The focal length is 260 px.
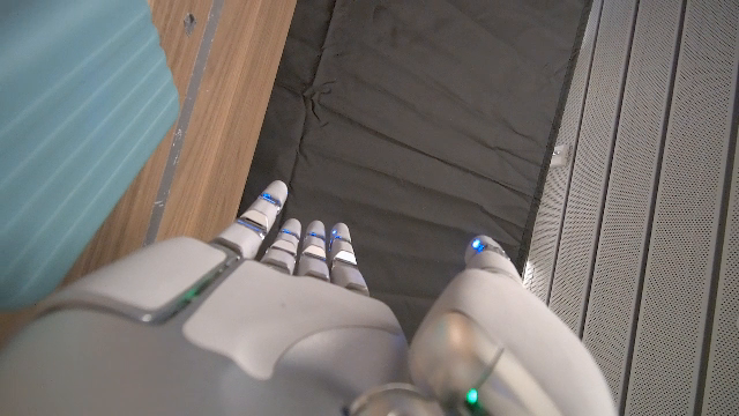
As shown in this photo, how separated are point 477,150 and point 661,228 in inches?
35.85

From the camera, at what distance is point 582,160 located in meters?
1.386

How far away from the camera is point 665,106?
1086mm

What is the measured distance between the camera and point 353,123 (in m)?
0.641

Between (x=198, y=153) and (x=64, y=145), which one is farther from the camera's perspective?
(x=198, y=153)

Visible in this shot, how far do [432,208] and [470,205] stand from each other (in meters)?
0.129

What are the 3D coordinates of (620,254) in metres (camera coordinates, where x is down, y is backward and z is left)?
(0.165, -1.131, -1.132)

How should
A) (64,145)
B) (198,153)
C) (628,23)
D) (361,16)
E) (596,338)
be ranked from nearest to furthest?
(64,145)
(198,153)
(361,16)
(596,338)
(628,23)

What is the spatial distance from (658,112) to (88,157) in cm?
174.8

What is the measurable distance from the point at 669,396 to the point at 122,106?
155.5 centimetres

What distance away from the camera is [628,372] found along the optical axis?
3.349 feet

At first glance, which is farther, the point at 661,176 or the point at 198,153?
the point at 661,176

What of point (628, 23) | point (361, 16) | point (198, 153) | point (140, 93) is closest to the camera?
point (140, 93)

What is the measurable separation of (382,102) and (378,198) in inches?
9.15

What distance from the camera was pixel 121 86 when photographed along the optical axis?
0.105 meters

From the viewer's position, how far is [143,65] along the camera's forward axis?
0.113m

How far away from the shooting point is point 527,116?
806 mm

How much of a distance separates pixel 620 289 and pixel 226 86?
1564 mm

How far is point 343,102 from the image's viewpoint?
63.1 centimetres

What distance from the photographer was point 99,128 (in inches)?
3.93

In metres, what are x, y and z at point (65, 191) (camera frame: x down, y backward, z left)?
(-0.008, -0.092, 0.108)

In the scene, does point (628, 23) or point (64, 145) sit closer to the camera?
point (64, 145)

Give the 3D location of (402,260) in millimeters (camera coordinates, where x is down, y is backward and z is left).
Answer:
(117, -696, -103)
